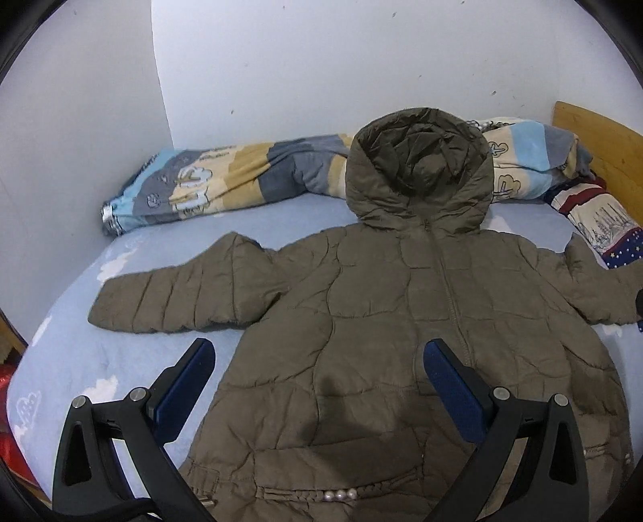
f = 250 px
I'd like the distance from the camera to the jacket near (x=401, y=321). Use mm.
approx. 260 mm
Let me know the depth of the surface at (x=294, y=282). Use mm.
approx. 321 mm
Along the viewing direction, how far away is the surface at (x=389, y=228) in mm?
approx. 423 mm
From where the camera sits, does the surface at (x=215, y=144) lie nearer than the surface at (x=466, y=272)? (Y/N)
N
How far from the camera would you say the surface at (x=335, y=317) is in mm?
approx. 276 mm
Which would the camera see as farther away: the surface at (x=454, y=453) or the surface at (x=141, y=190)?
the surface at (x=141, y=190)
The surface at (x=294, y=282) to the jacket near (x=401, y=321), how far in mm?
approx. 144 mm
